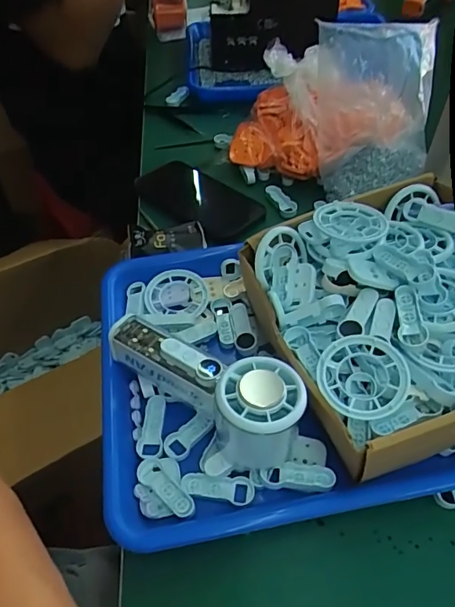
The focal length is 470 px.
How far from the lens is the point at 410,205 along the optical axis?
0.397m

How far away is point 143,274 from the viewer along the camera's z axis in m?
0.439

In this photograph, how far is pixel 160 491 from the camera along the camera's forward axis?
329mm

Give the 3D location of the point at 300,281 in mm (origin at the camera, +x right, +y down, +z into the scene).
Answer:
(56, -17, 362)

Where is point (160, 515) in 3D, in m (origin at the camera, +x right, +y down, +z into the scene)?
(-0.045, 0.144, 0.321)

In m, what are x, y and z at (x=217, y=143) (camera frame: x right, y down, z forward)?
(-0.012, -0.200, 0.591)

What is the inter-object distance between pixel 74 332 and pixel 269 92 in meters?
0.564

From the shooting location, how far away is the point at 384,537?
12.32 inches

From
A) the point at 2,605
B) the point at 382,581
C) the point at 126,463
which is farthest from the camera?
the point at 126,463

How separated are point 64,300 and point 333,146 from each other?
57.7 centimetres

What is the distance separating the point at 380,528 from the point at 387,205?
0.817 ft

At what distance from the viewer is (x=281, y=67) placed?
511 millimetres

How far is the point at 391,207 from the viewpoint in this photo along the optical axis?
400 millimetres

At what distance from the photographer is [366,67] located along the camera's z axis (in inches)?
17.24

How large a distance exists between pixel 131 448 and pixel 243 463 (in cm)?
8.4

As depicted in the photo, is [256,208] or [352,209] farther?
[256,208]

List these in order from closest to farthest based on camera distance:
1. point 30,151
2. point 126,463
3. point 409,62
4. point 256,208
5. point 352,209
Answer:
point 126,463
point 352,209
point 409,62
point 256,208
point 30,151

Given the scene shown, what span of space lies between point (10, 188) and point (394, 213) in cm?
122.5

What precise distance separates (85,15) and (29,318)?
505mm

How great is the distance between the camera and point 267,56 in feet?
1.657

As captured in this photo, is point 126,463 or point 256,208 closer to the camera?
point 126,463

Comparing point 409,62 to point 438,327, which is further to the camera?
point 409,62

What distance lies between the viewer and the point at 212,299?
0.433 m
